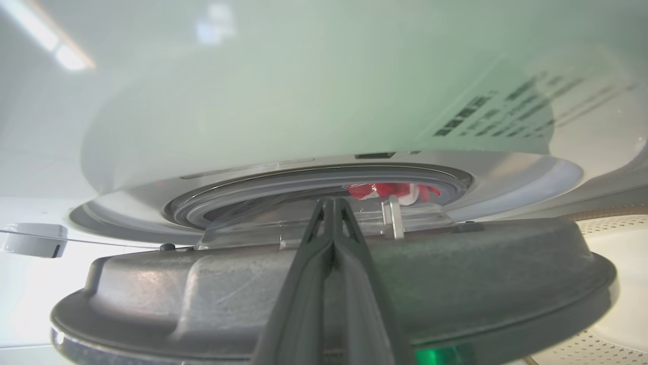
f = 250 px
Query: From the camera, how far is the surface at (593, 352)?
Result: 0.339 metres from the camera.
